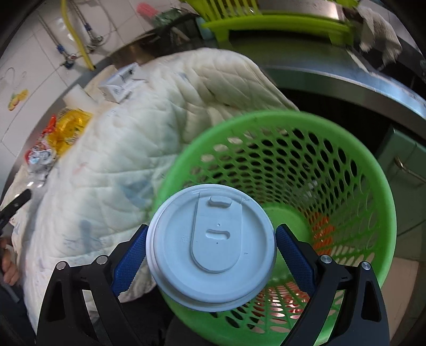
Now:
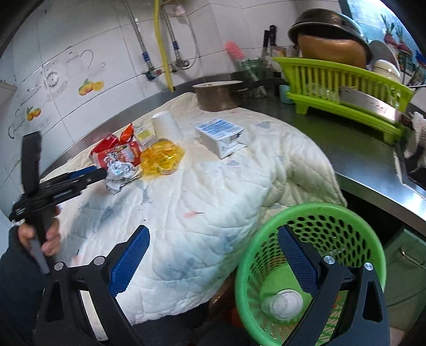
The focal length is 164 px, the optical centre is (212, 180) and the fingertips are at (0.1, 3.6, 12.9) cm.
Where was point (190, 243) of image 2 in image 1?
[77, 202]
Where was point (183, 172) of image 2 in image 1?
[86, 133]
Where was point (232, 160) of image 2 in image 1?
[130, 99]
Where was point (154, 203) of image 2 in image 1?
[61, 175]
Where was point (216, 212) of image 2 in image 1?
[98, 156]
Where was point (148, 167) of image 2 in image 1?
[58, 143]
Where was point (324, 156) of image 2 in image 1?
[243, 56]
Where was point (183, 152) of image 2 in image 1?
[90, 115]
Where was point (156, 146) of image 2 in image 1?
[62, 120]
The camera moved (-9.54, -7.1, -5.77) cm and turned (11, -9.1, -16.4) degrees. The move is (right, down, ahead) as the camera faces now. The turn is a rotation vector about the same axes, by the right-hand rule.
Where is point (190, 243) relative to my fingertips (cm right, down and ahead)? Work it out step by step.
Match in image 1: (77, 202)
Lens distortion: too large to triangulate
Estimated depth ≈ 20.2 cm
Right of the camera ≈ -2.8 cm
Down from the camera ≈ 8.2 cm
From the fingertips = (right, down, depth) − fingertips = (-2.8, 8.2, 20.2) − (0.1, 3.6, 12.9) = (-2.9, 4.6, 7.3) cm
If I closed now, would that point be between the fingertips? no
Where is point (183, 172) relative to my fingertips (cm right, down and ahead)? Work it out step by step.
Match in image 1: (86, 133)
Lens distortion: too large to triangulate
Estimated depth ≈ 30.9 cm
Right of the camera = (x − centre x) × depth ÷ focal length = (183 − 212) × 30.9 ÷ 164 = -5.5 cm
Down from the camera = (y − centre y) × depth ÷ focal length = (172 − 180) × 30.9 ÷ 164 = -1.5 cm
From the fingertips = (right, down, depth) − fingertips = (-5.5, -1.5, 30.9) − (0.1, 3.6, 12.9) = (-5.6, -5.1, 18.0) cm
If I closed now, would that point be between the fingertips? no
